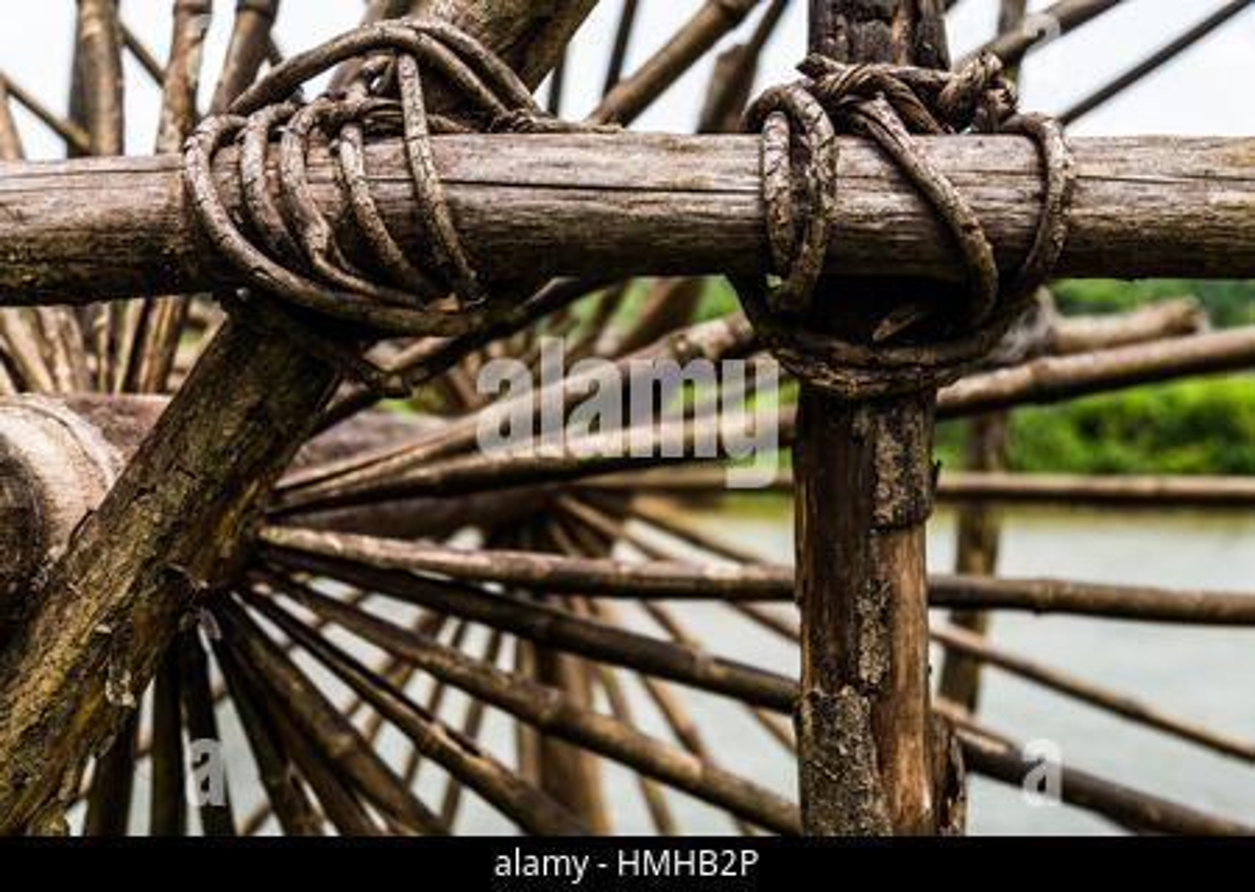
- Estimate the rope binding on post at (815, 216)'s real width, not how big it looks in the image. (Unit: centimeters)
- About 20.1 cm, judging by the image.
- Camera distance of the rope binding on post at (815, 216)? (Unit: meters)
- The depth is 1.232 m.
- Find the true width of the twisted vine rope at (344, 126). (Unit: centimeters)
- Just about 22.9 cm.
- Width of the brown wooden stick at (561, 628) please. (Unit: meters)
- About 0.033 m across.
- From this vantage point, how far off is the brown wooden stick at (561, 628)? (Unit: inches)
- I'd estimate 73.0 in.
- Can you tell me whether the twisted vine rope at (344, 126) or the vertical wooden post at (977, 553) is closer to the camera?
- It looks like the twisted vine rope is nearer.
